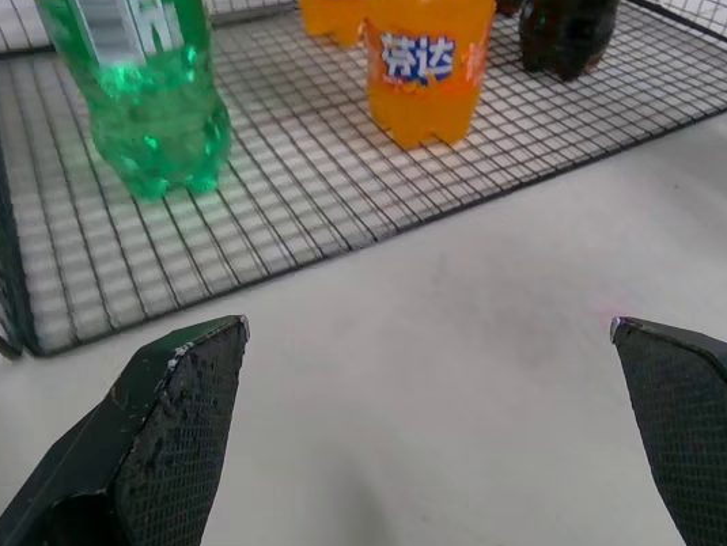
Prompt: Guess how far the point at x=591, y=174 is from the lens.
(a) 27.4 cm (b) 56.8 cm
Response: (a) 27.4 cm

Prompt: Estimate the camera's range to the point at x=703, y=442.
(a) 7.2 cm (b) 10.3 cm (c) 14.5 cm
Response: (a) 7.2 cm

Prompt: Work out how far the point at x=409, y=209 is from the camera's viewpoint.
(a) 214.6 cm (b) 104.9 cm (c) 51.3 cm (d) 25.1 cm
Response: (d) 25.1 cm

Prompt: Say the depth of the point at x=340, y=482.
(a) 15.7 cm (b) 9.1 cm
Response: (a) 15.7 cm

